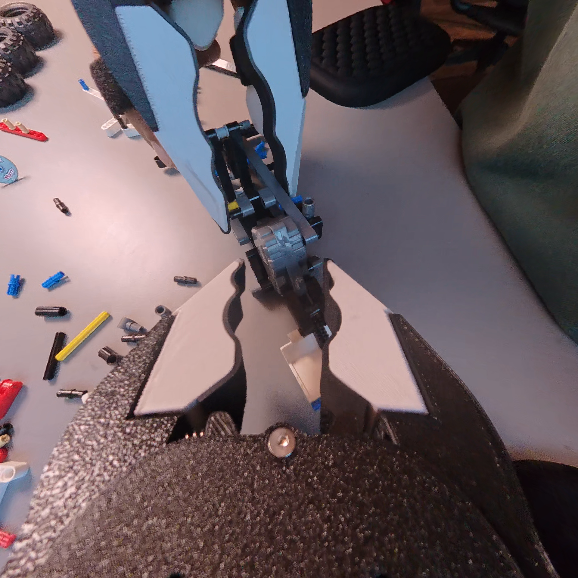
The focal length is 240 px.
**What depth does the camera see the spot at (257,234) at (centimetres)?**
approximately 13.9 cm

**What depth does the camera see the spot at (110,14) at (centimetres)?**
approximately 9.4 cm

**What depth does the camera see the pale grey counter located at (391,219) at (centimetres)?**
approximately 20.8 cm

**What depth does the camera see the spot at (456,414) at (centimetres)?**
approximately 6.2 cm

**What depth does the camera see the spot at (29,5) at (centimetres)?**
approximately 29.4 cm

**What depth does the camera see the spot at (306,554) at (centimetres)?**
approximately 3.8 cm

**Is the spot at (50,362) farther from the camera than the spot at (464,60)? (yes/no)**
no

